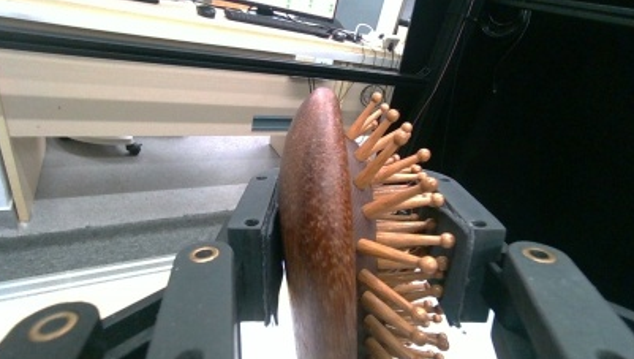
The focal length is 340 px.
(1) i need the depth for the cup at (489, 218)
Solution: not in this picture
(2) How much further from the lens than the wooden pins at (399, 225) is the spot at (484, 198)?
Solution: 1.2 meters
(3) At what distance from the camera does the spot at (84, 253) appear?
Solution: 1.1 meters
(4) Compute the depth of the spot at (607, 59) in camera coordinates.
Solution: 0.9 meters
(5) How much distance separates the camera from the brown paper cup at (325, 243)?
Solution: not in the image
